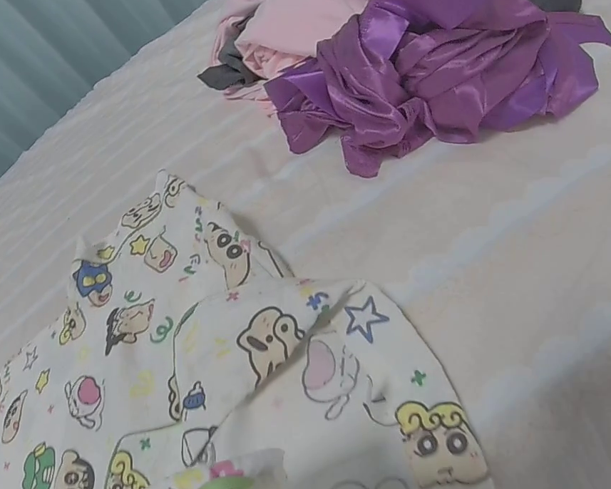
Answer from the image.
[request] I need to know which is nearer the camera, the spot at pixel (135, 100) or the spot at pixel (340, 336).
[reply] the spot at pixel (340, 336)
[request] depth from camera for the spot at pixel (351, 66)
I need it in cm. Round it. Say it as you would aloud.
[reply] twenty-seven centimetres
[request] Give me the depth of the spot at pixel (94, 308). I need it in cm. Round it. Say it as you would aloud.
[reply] twenty-nine centimetres
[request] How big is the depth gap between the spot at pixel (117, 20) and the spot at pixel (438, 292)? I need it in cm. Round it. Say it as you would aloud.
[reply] ninety-seven centimetres
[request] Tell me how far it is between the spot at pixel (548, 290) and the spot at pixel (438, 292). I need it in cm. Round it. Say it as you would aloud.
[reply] six centimetres
